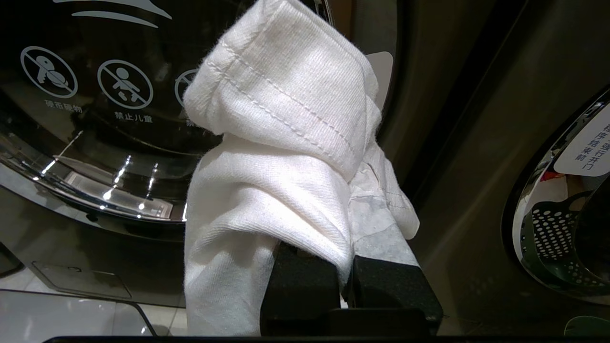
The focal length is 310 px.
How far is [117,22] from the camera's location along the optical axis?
272 mm

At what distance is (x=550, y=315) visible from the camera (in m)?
0.548

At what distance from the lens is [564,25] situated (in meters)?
0.253

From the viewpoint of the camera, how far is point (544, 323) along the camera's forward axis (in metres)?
0.572

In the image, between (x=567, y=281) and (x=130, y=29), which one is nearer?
(x=130, y=29)

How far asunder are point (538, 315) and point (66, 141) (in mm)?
788

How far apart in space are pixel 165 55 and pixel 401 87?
0.750 feet

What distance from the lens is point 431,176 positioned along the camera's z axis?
15.95 inches

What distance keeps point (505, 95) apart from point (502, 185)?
11.6cm

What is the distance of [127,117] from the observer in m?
0.336

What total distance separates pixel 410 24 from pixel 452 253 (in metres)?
0.350

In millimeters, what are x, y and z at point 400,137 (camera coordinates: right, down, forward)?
(108, -38, 350)

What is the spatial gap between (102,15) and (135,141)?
0.139m

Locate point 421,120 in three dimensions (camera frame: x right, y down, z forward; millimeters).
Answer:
(128, -55, 341)

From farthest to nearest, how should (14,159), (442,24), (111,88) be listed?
(14,159) > (111,88) > (442,24)

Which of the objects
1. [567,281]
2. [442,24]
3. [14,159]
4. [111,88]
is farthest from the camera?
[567,281]

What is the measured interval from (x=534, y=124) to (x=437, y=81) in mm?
107

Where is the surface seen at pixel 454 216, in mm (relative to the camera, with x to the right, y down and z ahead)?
(205, 63, 420)

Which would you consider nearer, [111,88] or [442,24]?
[442,24]

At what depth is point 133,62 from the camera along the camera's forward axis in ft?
0.969

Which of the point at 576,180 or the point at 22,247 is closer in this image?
the point at 576,180

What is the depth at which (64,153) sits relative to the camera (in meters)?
0.380

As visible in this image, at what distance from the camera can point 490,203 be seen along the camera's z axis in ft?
1.269
